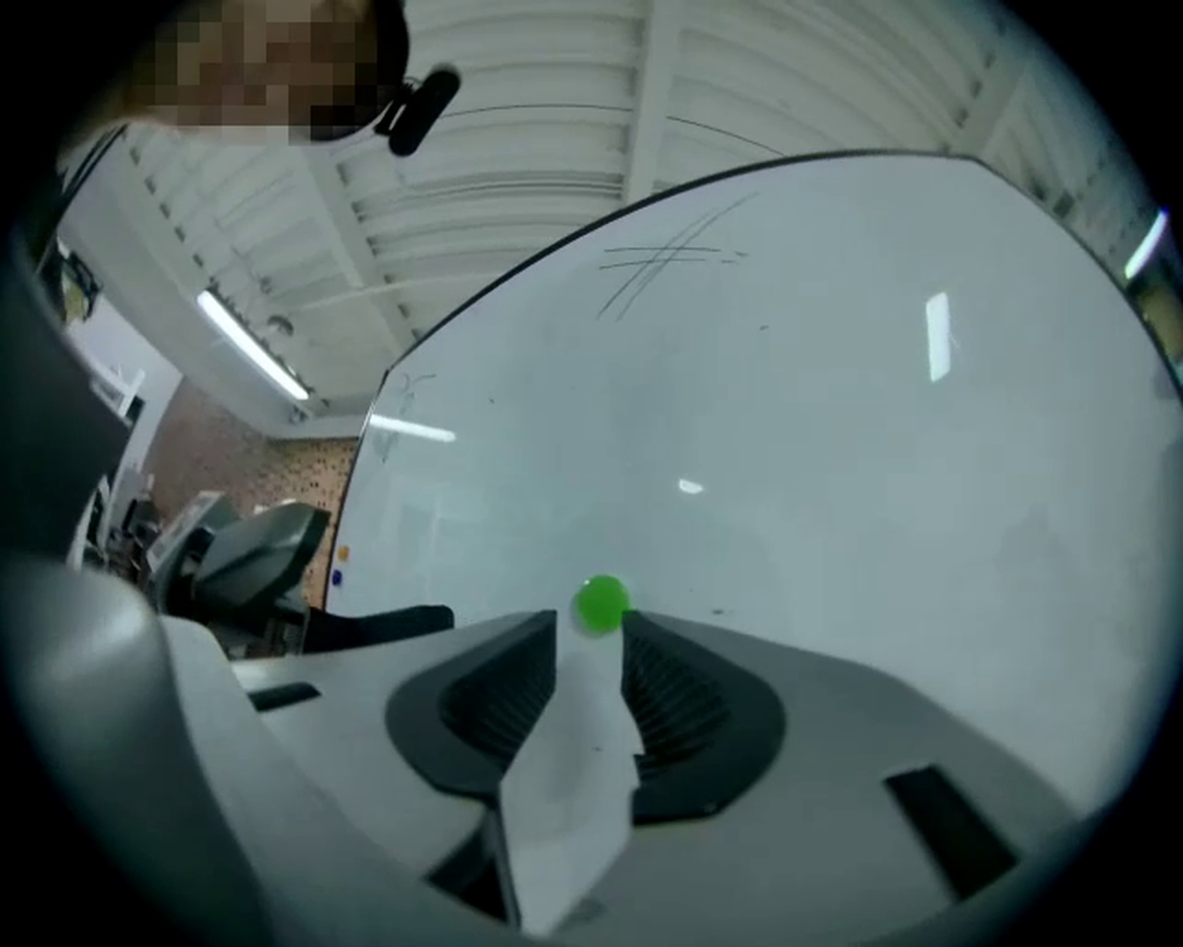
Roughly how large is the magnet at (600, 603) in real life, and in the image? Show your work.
Real span ≈ 3.1 cm
Opposite edges: (587, 581), (616, 629)
Span in the image = √((616 - 587)² + (629 - 581)²) = 56 px
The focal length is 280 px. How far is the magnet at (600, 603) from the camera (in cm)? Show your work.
Depth = focal length · real span / span in the image = 280 · 3.1 / 56 = 15.5 cm
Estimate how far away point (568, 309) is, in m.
0.263
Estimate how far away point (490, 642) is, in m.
0.081
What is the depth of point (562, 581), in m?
0.165
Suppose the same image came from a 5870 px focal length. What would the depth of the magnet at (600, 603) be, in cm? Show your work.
Depth = focal length · real span / span in the image = 5870 · 3.1 / 56 = 324.9 cm
